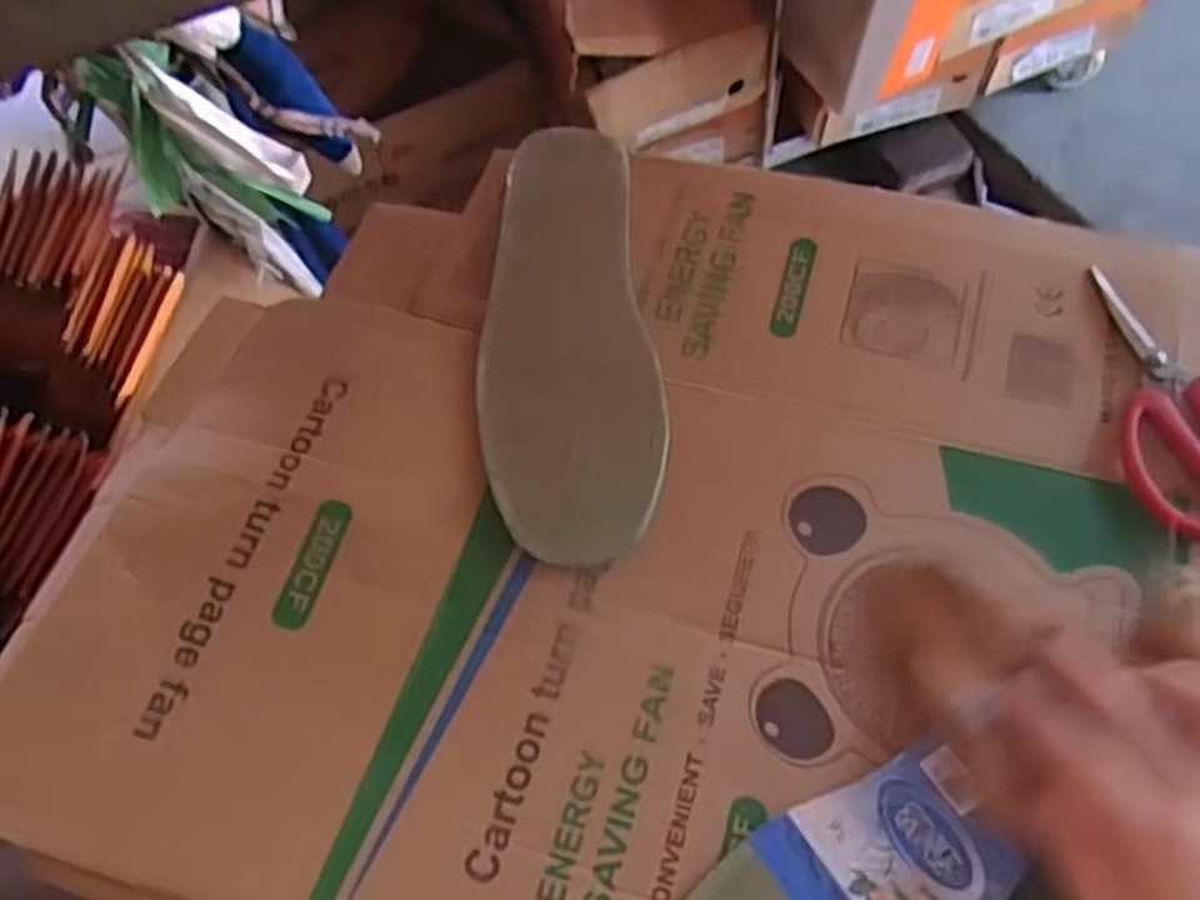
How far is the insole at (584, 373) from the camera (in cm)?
47.4
